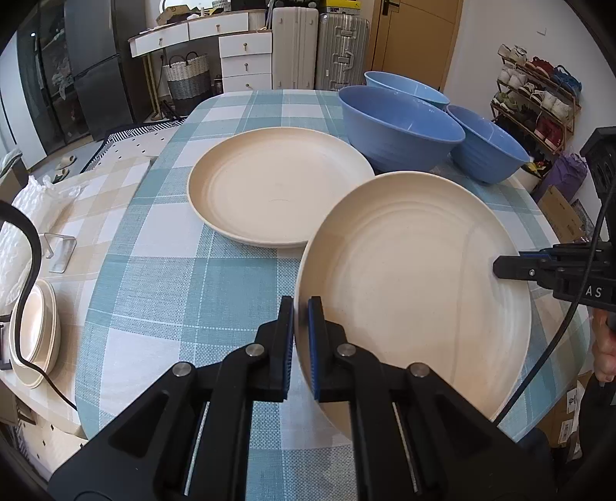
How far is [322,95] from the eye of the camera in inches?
19.28

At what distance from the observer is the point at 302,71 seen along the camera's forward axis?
4.496 feet

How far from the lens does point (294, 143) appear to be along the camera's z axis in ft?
0.996

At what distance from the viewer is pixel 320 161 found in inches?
11.21

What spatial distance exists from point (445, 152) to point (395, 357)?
0.732ft

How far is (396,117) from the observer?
32.1cm

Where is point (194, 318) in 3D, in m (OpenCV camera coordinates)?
(-0.085, 0.063, 0.165)

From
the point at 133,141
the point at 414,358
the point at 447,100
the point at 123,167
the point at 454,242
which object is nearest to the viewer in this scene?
the point at 414,358

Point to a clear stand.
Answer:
(59,251)

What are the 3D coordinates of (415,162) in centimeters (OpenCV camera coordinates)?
(13.1, -8.8, 23.9)

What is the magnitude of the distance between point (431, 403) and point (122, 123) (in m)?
2.137

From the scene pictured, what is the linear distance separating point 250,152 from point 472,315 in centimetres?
30.7

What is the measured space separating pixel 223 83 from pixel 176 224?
166.0cm

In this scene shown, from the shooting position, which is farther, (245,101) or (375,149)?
(245,101)

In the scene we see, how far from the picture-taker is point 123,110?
3.910 ft

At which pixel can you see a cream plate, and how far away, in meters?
(416,278), 0.159 meters

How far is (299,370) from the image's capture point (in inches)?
5.78

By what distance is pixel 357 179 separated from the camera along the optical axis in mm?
255

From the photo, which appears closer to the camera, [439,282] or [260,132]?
[439,282]

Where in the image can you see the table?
(166, 292)
